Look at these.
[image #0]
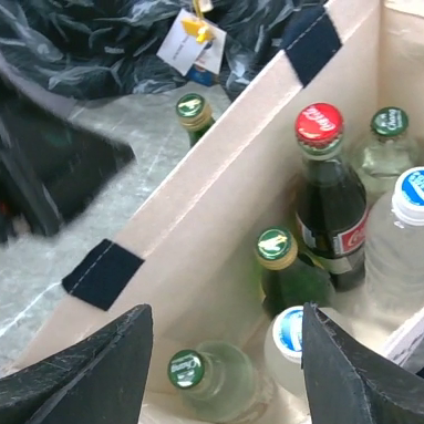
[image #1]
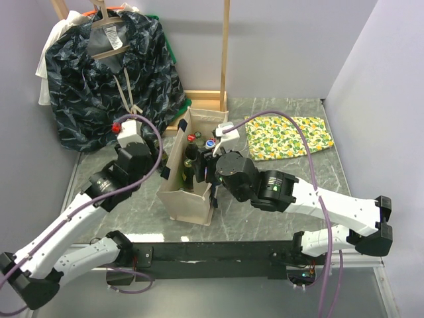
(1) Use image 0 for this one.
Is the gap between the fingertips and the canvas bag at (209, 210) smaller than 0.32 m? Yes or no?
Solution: Yes
